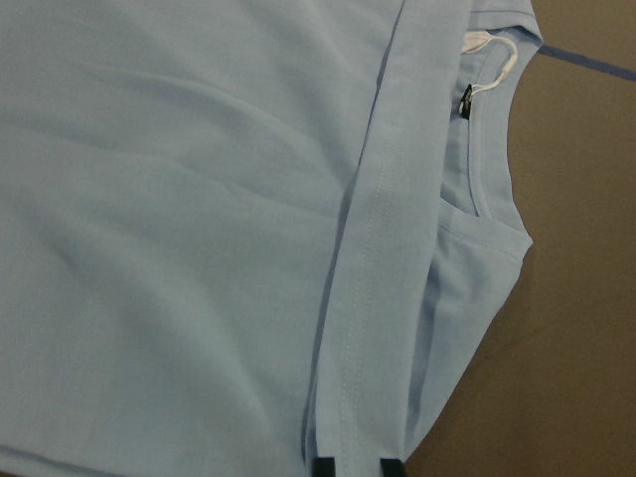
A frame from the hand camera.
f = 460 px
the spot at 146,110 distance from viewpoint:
10.1 in
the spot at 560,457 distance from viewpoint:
8.0 in
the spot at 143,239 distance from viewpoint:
8.8 in
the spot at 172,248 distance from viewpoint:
8.8 in
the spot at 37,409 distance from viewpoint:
7.3 in
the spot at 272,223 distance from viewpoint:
9.3 in
